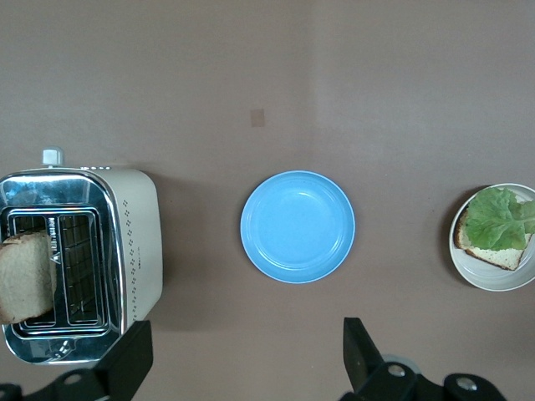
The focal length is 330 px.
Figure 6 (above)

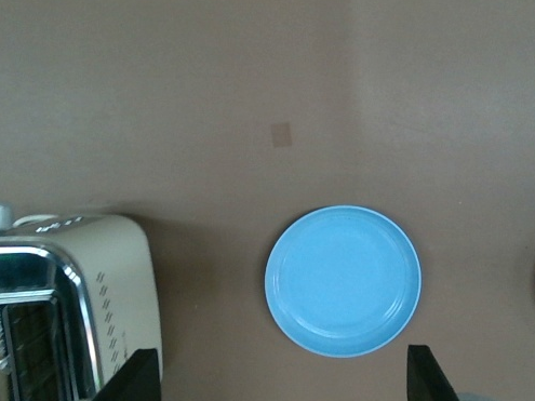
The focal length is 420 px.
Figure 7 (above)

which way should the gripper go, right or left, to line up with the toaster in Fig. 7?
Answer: left
